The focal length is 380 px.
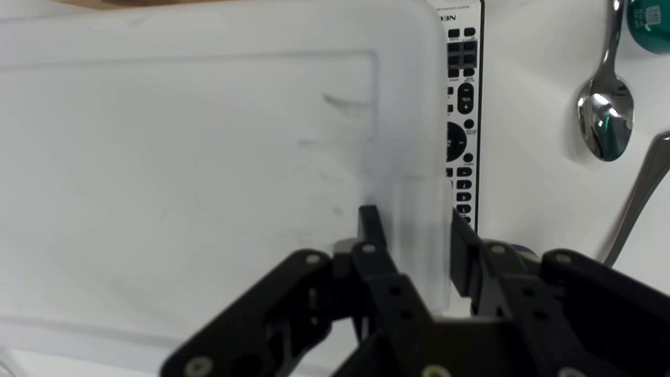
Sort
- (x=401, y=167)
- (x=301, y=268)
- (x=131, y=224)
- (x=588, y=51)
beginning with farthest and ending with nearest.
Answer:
(x=588, y=51) > (x=131, y=224) > (x=401, y=167) > (x=301, y=268)

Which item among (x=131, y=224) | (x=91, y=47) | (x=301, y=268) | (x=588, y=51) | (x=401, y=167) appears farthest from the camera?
(x=588, y=51)

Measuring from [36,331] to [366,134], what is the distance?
10.42 inches

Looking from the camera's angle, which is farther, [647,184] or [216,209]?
[647,184]

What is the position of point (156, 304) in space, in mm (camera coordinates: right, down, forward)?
(-115, 72, 243)

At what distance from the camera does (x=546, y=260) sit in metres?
0.120

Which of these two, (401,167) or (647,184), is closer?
(401,167)

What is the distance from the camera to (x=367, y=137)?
0.580ft

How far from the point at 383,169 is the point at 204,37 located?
0.106 metres

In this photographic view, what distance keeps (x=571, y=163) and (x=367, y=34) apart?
0.722 ft

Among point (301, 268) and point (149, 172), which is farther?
point (149, 172)

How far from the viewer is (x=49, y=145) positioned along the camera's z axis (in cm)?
22.9

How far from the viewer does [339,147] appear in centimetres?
18.4

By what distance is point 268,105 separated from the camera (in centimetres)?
18.9

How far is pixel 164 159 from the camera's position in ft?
0.702

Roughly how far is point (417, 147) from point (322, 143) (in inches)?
1.83

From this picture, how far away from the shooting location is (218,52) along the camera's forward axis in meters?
0.185

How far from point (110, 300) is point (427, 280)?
0.682 ft

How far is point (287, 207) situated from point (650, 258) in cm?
30.5

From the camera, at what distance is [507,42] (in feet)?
0.908

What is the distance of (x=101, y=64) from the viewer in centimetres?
20.4

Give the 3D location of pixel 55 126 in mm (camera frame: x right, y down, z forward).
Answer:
(-165, -37, 224)

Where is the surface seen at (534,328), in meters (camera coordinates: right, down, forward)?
(0.042, 0.030, 0.083)
